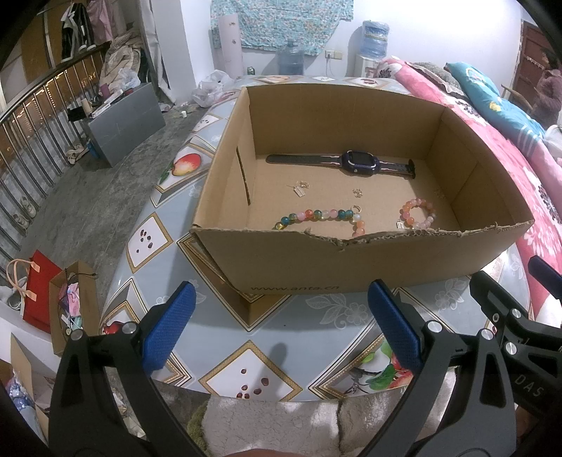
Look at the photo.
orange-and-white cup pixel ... Not in frame.
